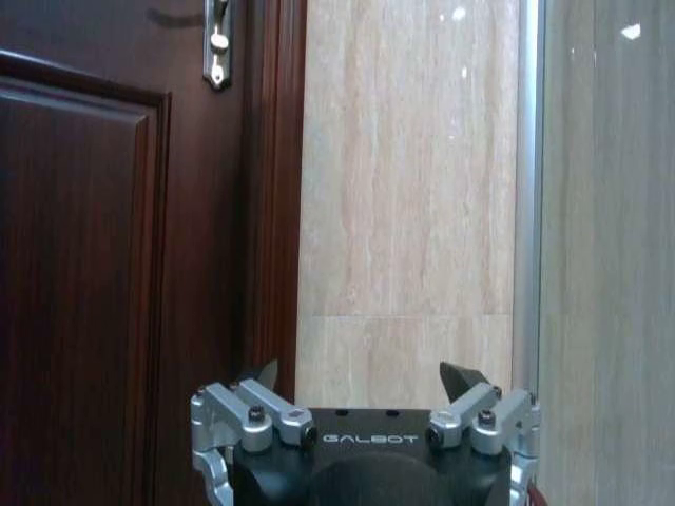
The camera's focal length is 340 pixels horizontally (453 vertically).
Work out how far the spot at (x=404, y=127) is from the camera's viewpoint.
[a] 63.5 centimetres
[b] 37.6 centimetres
[a]
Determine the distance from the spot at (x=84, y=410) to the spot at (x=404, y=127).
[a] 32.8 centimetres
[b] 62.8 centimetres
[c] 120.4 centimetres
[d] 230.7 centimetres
[b]
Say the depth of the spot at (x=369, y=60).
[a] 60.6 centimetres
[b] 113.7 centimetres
[a]
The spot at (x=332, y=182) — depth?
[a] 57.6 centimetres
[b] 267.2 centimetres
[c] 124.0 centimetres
[a]
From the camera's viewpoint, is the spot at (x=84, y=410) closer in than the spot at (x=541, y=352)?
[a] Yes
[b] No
[a]
